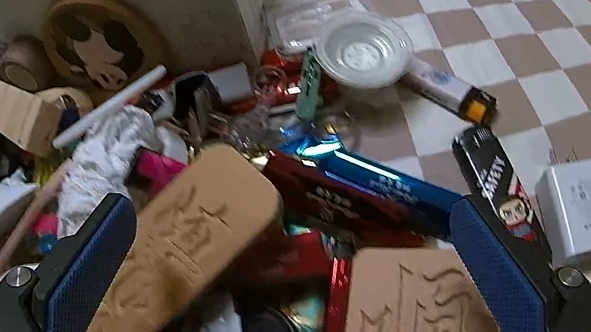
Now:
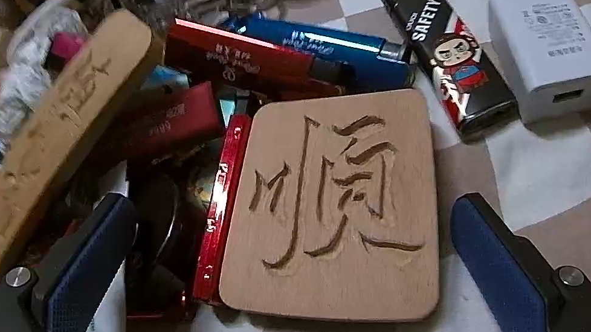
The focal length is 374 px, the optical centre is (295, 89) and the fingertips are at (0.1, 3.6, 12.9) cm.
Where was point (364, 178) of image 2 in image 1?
[447, 318]
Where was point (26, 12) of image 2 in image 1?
[61, 73]
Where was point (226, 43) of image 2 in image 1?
[327, 186]
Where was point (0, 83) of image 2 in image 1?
[61, 183]
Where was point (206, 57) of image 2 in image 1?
[305, 196]
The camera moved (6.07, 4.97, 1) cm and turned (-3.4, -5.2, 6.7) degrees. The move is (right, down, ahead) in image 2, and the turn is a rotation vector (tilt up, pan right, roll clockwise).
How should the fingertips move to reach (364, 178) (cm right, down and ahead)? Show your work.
Same point in image 1: (447, 318)
Lens distortion: too large to triangulate
Depth ≈ 10.8 cm
Right of the camera = (x - centre x) × depth / focal length = (364 - 295) × 10.8 / 374 = 2.0 cm
Down from the camera = (y - centre y) × depth / focal length = (178 - 89) × 10.8 / 374 = 2.6 cm
From the fingertips = (right, down, depth) - fingertips = (2.0, 2.6, 10.8) - (0.1, 3.6, 12.9) = (1.9, -1.0, -2.1) cm
Between the fingers? maybe
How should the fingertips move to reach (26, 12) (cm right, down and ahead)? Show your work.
Same point in image 1: (61, 73)
Lens distortion: too large to triangulate
Depth ≈ 23.4 cm
Right of the camera ≈ -21.2 cm
Down from the camera ≈ -6.1 cm
From the fingertips = (right, down, depth) - fingertips = (-21.2, -6.1, 23.4) - (0.1, 3.6, 12.9) = (-21.3, -9.7, 10.5) cm
Between the fingers? no
